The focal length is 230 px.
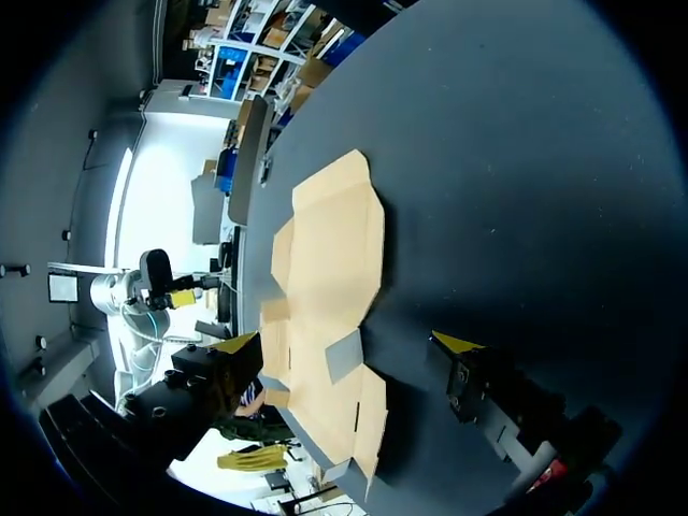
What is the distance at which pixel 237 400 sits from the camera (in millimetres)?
70

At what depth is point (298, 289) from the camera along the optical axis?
330mm

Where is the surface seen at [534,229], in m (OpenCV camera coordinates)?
(0.101, -0.016, 0.090)

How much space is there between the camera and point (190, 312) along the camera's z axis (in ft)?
8.859

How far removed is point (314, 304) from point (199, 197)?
3.191 m

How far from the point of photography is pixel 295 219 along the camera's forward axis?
36.0 centimetres

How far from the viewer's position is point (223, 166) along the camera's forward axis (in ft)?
6.077

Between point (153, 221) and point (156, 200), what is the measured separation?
1.050 ft

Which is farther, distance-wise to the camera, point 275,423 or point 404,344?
point 275,423

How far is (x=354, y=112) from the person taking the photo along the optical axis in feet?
0.797

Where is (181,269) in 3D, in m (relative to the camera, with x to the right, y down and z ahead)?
(-2.350, 0.154, 2.594)

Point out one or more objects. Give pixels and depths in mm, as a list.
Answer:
- box (323, 291): 266 mm

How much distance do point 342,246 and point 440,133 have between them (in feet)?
0.485

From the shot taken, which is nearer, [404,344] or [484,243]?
[484,243]

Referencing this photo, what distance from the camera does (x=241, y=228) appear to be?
1.373m

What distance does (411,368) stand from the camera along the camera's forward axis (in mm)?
153

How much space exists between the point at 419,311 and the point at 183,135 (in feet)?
13.021
